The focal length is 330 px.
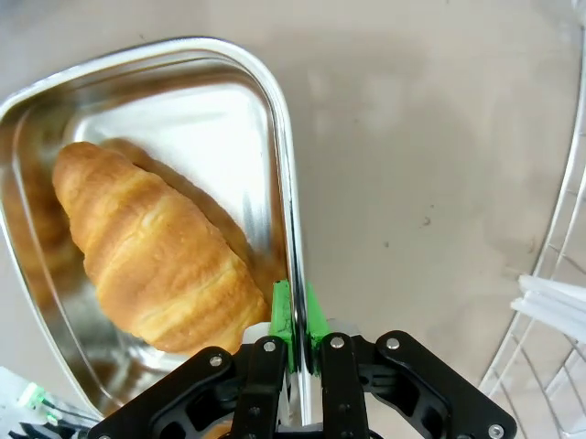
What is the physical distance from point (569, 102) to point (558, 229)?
0.267ft

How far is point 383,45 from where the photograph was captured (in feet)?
0.473

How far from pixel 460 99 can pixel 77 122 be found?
223 millimetres

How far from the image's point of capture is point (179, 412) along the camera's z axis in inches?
3.15

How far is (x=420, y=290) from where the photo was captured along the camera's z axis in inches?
7.75

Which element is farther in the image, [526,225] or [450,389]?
[526,225]

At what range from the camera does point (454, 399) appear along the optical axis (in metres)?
0.073

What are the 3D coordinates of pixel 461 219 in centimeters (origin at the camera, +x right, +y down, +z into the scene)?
(9.6, -0.5, 17.5)

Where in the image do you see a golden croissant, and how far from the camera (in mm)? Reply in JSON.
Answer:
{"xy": [157, 251], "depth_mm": 149}

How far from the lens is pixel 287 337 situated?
0.365 ft

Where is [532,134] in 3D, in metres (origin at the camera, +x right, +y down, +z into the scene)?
(0.135, -0.053, 0.150)

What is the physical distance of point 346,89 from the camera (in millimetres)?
155

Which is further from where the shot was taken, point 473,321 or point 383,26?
point 473,321

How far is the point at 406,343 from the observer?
0.323 feet

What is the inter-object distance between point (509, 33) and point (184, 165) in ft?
0.643

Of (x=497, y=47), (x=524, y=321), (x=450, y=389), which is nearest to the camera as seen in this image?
(x=450, y=389)

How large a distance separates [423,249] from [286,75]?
0.404 ft

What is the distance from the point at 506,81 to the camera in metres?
0.141
